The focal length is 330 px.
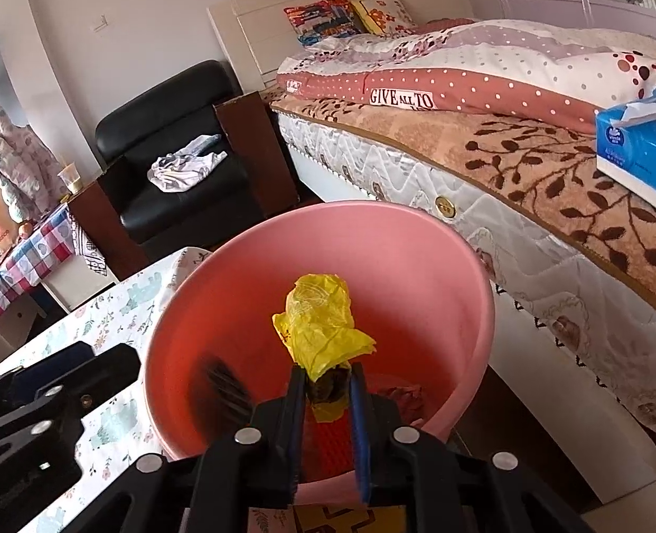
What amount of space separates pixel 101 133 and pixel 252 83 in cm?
87.8

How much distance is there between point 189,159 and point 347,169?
81.7 centimetres

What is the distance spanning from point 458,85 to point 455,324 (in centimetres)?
35.4

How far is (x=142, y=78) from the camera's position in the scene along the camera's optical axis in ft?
4.638

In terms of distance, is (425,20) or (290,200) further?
(425,20)

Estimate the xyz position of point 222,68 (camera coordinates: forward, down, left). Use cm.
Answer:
(147.0, -109.0, 56.8)

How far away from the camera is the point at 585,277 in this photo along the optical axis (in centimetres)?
25.4

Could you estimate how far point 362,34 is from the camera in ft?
4.465

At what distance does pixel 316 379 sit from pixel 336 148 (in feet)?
2.461

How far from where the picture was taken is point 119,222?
3.727 ft

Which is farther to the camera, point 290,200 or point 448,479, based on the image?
point 290,200

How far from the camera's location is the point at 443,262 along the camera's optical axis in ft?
0.690

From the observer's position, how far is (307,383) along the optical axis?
0.378 ft

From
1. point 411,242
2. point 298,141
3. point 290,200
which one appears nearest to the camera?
point 411,242

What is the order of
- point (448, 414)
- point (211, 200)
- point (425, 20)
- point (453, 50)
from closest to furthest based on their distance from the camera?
point (448, 414) → point (453, 50) → point (211, 200) → point (425, 20)

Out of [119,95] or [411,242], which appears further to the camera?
[119,95]

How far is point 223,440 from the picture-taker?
7.3cm

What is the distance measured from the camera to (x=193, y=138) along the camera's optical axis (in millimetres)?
1464

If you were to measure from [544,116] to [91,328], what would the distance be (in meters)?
0.614

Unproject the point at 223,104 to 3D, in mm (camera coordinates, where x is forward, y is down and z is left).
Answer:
(1091, -624, 395)

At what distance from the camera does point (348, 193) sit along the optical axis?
0.890 m

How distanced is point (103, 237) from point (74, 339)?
1.058 metres

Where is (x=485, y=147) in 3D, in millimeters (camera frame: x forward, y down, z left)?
(347, -149, -192)
